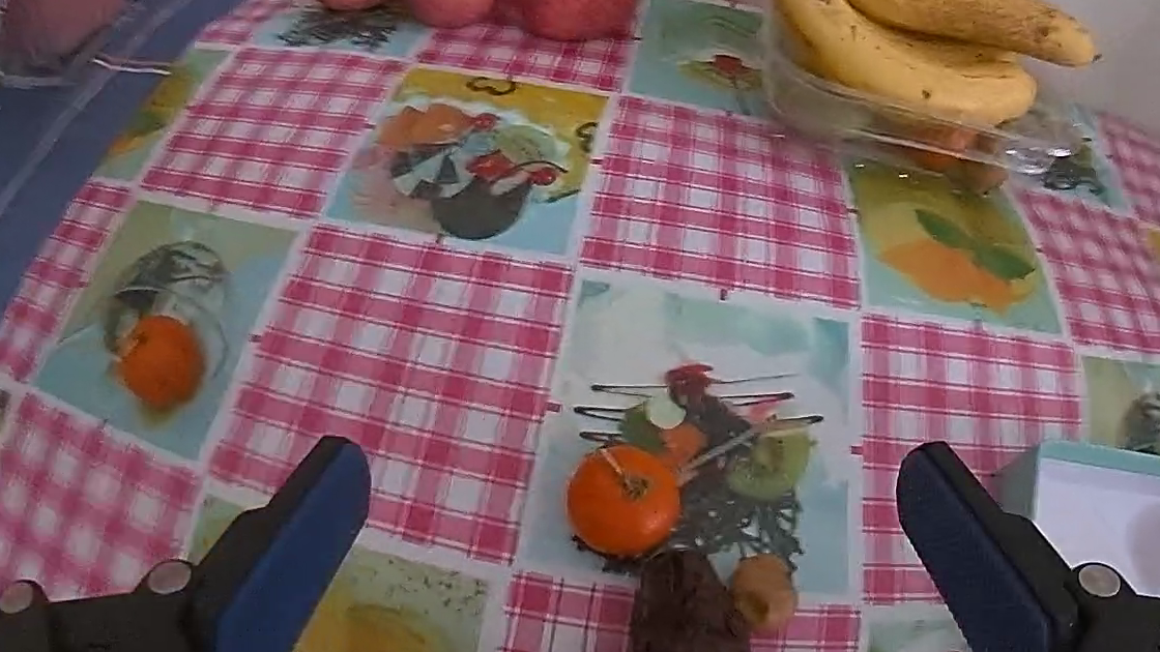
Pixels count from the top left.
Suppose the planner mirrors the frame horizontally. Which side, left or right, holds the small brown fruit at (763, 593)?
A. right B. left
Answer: B
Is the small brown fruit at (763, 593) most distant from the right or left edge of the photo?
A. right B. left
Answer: B
